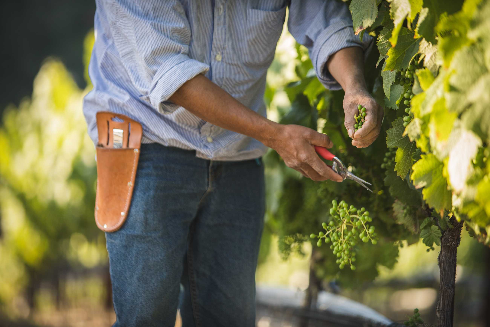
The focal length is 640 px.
* **distance camera to the shirt cuff @ (172, 81):** 1154 mm.
* **the brown leather tool pouch @ (115, 168) length:** 232 mm.
* **the brown leather tool pouch @ (115, 168) depth value:** 1281 mm.
* **the pruning shears @ (340, 166) / the shirt cuff @ (172, 81) distance:** 343 mm.
* **the brown leather tool pouch @ (115, 168) width across:** 76 mm.
